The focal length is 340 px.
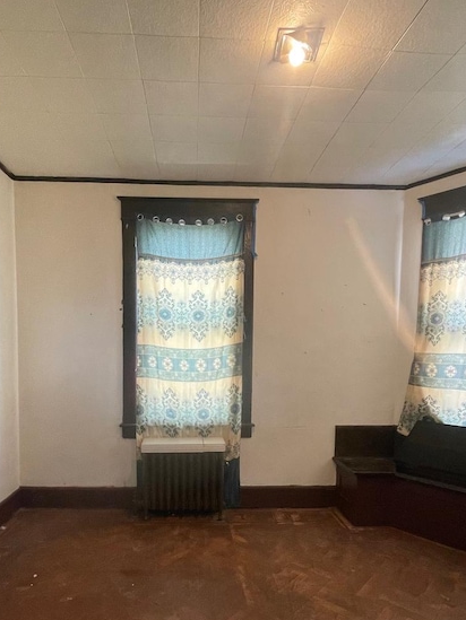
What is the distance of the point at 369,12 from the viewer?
1.73m

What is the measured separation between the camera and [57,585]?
162cm

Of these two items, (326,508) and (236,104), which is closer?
(236,104)

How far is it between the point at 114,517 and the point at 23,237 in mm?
2426

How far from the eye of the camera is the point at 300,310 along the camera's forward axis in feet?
10.1

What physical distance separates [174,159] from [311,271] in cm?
139

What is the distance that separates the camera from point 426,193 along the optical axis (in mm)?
3200

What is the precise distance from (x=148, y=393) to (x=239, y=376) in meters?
0.78

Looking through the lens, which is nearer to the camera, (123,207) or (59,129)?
(59,129)

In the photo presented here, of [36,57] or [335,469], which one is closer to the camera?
[36,57]

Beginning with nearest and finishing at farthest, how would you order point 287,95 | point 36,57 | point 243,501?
point 36,57
point 287,95
point 243,501

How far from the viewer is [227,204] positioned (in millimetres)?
3098

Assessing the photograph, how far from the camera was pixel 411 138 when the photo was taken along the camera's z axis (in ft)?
8.63

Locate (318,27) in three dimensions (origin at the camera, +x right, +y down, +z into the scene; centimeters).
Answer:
(34, -115, 178)

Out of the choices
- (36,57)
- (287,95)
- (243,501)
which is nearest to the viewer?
(36,57)

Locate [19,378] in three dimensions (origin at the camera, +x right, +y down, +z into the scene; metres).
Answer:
(-1.81, 0.60, 2.71)

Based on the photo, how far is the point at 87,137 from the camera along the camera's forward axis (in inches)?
97.9

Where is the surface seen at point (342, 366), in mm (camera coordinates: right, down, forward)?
(937, 536, 3052)

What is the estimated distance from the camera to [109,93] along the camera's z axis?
2.09 meters

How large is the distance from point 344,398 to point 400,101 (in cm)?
205

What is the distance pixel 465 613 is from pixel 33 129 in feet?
12.4

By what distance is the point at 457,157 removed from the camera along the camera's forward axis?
2.89m

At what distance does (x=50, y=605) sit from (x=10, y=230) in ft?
8.84
